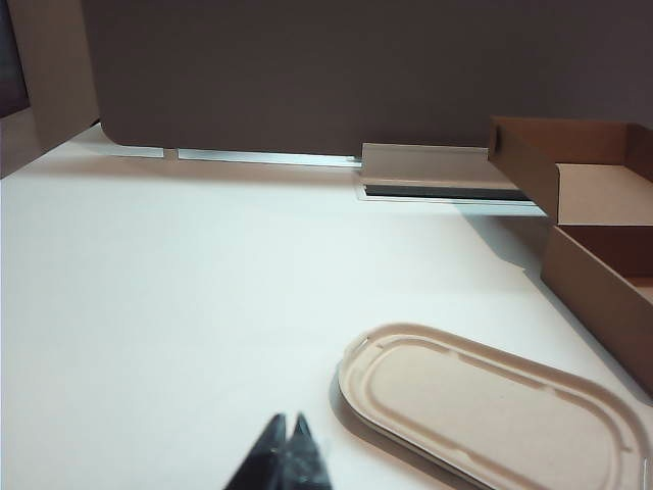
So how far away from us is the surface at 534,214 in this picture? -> About 65.0 cm.
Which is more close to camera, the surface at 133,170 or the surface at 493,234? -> The surface at 493,234.
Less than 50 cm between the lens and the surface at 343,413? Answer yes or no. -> Yes.
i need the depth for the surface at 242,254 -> About 49.6 cm.
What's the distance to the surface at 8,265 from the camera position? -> About 44.9 cm.
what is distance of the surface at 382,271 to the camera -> About 48.4 cm.
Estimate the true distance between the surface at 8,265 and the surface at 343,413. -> About 36.2 cm.
